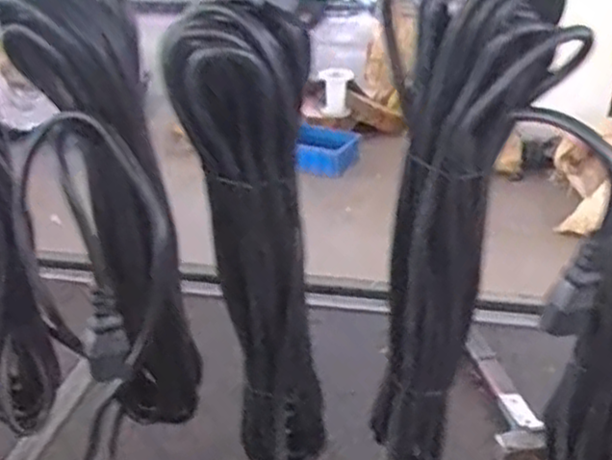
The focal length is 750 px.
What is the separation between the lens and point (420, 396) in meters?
0.487

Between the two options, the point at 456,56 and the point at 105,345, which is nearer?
the point at 456,56

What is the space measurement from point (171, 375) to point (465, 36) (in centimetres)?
33.8

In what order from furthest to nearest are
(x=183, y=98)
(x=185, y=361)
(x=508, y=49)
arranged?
1. (x=185, y=361)
2. (x=183, y=98)
3. (x=508, y=49)

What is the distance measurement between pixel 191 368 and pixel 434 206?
25.8 cm

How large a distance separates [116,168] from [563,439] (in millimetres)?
341

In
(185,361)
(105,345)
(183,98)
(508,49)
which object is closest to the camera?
(508,49)

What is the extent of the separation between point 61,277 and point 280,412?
968 mm

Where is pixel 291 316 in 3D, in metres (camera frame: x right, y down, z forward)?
(-0.010, 0.056, 0.490)

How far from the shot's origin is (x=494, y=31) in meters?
0.361

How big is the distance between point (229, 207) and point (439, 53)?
0.159 metres

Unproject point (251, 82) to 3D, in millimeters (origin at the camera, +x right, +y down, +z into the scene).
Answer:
(-28, -75, 383)

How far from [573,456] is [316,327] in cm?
70.4

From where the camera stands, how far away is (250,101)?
400 millimetres

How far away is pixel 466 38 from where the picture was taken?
366 millimetres

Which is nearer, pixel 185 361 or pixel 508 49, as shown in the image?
pixel 508 49

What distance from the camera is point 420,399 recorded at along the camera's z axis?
1.600ft

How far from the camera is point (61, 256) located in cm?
133.2

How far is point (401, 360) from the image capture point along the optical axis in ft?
1.570

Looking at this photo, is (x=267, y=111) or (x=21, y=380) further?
(x=21, y=380)

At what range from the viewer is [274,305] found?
1.586ft

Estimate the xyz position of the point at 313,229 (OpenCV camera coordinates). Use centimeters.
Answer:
(2.8, -0.2, 290.8)

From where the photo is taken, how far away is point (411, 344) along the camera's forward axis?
46.9 cm
